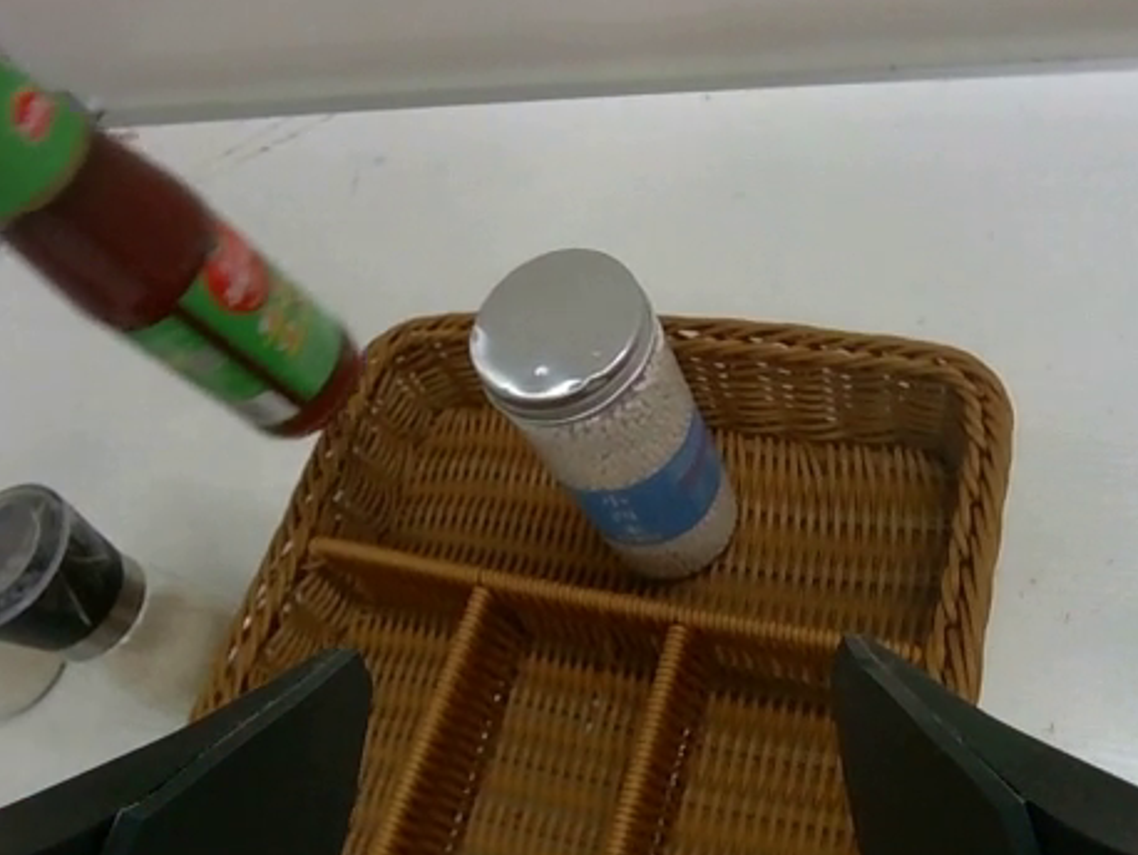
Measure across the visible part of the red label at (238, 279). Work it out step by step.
Physical size ≈ 2.5 cm
Opposite edges: (238, 237), (238, 311)
Apparent size = 311 - 237 = 74 px
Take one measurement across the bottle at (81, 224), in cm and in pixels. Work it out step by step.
Physical size ≈ 4.4 cm
Opposite edges: (42, 275), (138, 154)
Apparent size = √((138 - 42)² + (275 - 154)²) = 154 px
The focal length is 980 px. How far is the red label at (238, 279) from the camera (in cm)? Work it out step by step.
Depth = focal length · physical size / apparent size = 980 · 2.5 / 74 = 33.1 cm
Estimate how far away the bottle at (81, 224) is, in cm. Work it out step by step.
Depth = focal length · physical size / apparent size = 980 · 4.4 / 154 = 28.0 cm
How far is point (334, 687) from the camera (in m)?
0.133
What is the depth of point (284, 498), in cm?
51.6
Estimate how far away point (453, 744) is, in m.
0.381
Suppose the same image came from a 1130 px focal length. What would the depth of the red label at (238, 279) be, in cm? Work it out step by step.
Depth = focal length · physical size / apparent size = 1130 · 2.5 / 74 = 38.2 cm
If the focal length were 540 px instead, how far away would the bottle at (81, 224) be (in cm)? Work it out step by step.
Depth = focal length · physical size / apparent size = 540 · 4.4 / 154 = 15.4 cm
